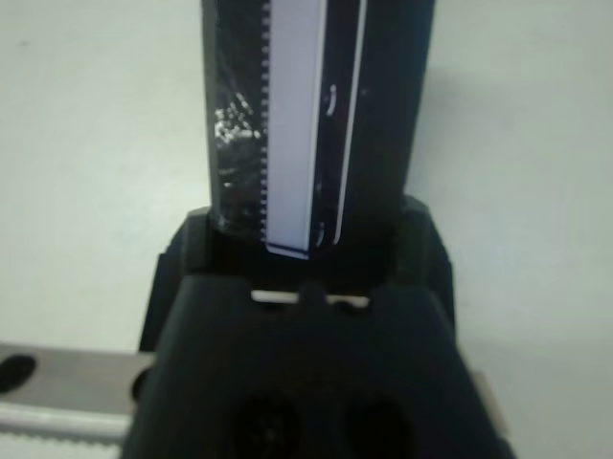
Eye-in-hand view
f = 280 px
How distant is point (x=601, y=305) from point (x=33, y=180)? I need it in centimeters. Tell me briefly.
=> The distance of point (x=33, y=180) from point (x=601, y=305) is about 26.5 centimeters.
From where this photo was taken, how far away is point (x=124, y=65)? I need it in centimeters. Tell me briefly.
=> From the lens, point (x=124, y=65) is about 15.1 centimeters away.
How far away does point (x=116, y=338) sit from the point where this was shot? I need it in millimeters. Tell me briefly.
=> The depth of point (x=116, y=338) is 127 millimeters.
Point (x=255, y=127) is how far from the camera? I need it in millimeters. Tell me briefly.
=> The camera sees point (x=255, y=127) at a depth of 70 millimeters.
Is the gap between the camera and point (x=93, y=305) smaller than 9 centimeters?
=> no
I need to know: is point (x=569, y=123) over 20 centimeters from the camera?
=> no
